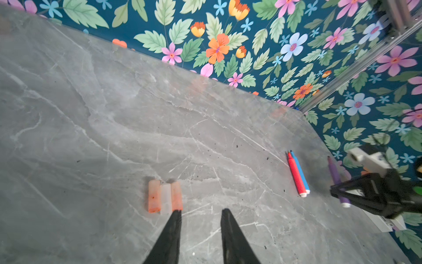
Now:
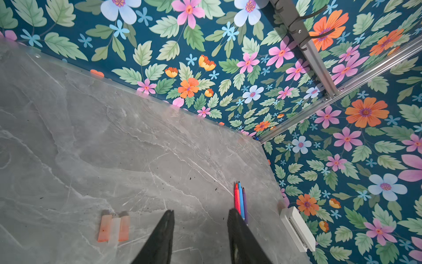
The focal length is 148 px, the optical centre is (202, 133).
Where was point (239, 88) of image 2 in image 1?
[276, 41]
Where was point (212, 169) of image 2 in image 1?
[258, 137]
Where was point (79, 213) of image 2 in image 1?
[122, 179]
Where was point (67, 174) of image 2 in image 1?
[103, 136]
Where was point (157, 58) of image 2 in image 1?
[181, 11]
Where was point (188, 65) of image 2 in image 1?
[216, 15]
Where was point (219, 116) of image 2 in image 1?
[253, 84]
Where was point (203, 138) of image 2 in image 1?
[240, 105]
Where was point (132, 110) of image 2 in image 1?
[161, 76]
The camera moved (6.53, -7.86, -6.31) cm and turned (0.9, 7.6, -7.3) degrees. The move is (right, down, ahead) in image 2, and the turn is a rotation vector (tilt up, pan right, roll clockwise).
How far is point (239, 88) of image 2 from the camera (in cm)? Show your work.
In image 1: (276, 41)
Lens distortion: small, but non-square pixels can throw off triangulation
Estimated depth ≈ 56.8 cm
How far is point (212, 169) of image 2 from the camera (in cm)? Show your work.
In image 1: (258, 137)
Lens distortion: small
With the camera's turn undone = (258, 137) rotated by (-0.9, -7.6, 7.3) degrees = (236, 145)
Shift in x = 236 - 212 = 24 px
Pixels from centre = 236 - 202 = 34 px
Depth = (focal length * move right - pixels from centre * move ahead) / shift = (148 * 6.53 - 34 * (-6.31)) / 24 = (966.44 - (-214.54)) / 24 = 1180.98 / 24 = 49.2 cm
